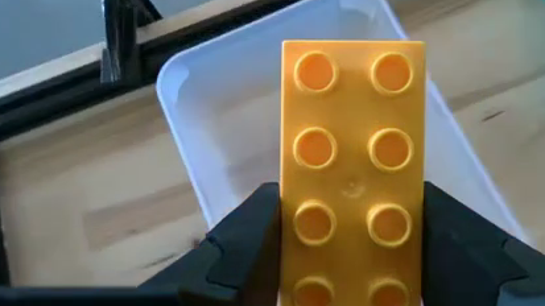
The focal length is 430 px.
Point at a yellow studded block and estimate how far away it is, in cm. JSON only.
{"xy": [354, 115], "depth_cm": 9.0}
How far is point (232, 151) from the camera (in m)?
0.27
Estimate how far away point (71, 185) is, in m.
0.27
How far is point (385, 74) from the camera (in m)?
0.09
